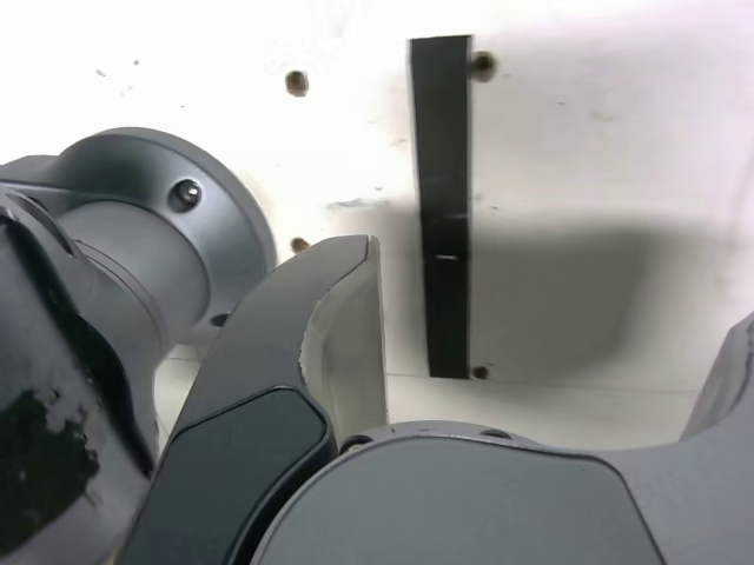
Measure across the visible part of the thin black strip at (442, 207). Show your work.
Actual size ≈ 1.8 cm
Edge pixels: (420, 207), (468, 207)
Size in the image = 468 - 420 = 48 px
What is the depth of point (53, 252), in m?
0.126
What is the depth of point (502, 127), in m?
0.158
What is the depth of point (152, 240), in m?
0.168
